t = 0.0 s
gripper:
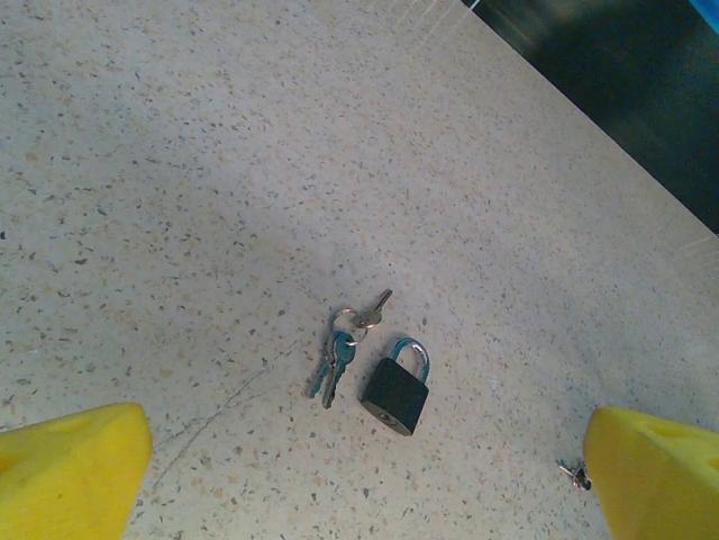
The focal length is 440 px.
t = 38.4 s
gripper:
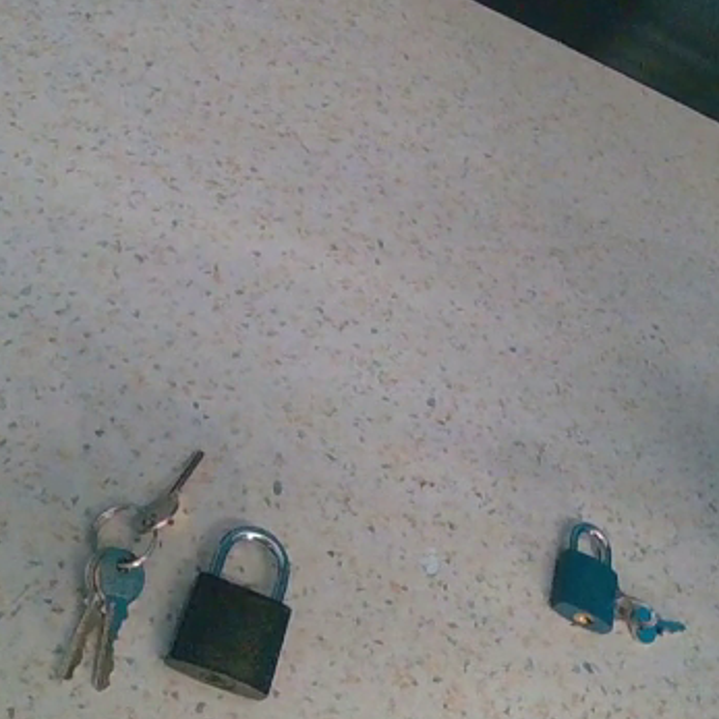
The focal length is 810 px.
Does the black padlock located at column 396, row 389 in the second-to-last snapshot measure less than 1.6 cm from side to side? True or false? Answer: False.
